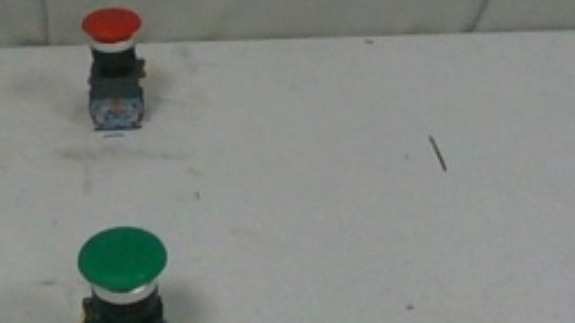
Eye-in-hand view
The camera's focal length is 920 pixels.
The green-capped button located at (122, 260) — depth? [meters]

Close to 0.39 m.

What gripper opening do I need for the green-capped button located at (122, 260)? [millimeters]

Maybe 37 mm.

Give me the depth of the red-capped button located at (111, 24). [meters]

Roughly 0.58 m from the viewpoint.

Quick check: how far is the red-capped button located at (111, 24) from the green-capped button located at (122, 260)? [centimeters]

Roughly 23 cm in a straight line.

